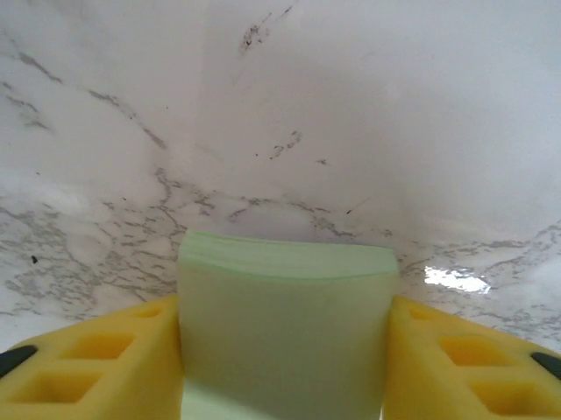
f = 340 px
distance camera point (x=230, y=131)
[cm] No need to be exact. 8cm
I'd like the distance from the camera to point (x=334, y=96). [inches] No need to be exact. 3in
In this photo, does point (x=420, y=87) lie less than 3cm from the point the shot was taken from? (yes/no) no
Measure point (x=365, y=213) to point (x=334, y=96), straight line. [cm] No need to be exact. 3cm
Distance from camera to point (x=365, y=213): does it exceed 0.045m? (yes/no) yes
